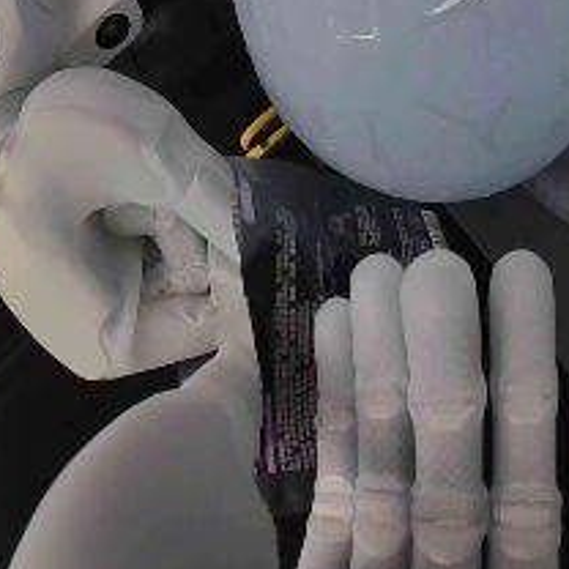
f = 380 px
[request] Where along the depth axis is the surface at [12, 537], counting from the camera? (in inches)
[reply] 27.6
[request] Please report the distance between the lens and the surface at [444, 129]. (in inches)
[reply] 4.7
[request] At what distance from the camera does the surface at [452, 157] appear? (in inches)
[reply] 5.0
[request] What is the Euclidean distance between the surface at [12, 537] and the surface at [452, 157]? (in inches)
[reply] 43.3
